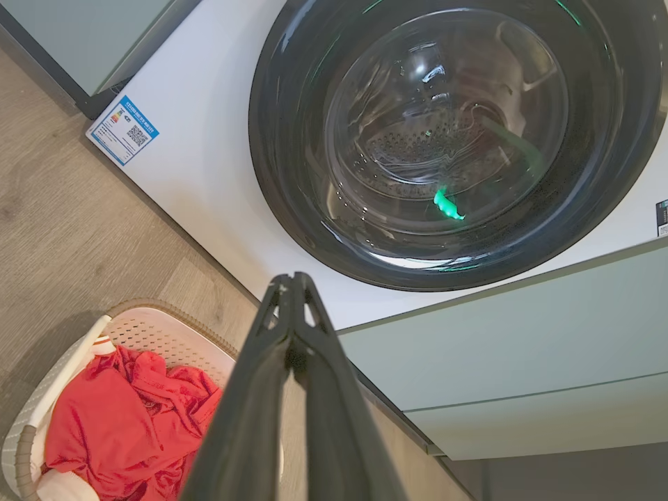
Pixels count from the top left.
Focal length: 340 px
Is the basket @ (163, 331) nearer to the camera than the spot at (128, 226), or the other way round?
The basket @ (163, 331).
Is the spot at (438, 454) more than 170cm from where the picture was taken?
Nope.
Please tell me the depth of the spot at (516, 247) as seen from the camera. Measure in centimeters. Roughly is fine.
52cm.
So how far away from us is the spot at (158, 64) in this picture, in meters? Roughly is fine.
0.42m.
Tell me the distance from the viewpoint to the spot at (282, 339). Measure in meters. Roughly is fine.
0.08m.
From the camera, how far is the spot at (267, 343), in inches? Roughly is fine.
3in.
